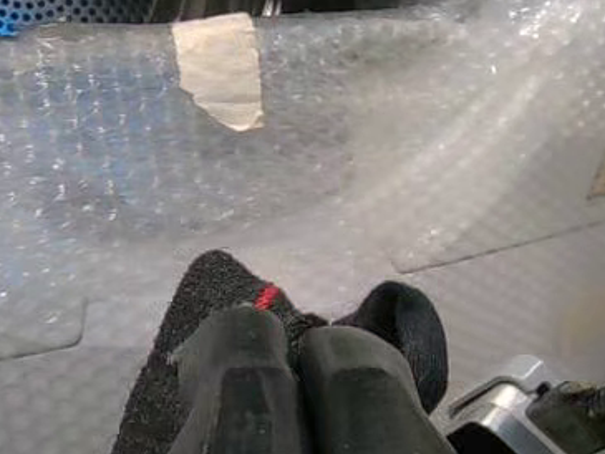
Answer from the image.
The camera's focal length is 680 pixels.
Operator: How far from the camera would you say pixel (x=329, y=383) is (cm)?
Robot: about 7.5 centimeters
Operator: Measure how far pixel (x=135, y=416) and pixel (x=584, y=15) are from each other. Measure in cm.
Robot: about 31.9 centimeters
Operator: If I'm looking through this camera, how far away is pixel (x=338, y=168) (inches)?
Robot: about 11.3 inches
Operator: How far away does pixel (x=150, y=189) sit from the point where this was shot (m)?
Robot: about 0.244 meters
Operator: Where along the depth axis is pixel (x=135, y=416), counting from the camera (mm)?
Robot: about 133 millimeters
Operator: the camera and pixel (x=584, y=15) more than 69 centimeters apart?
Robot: nope
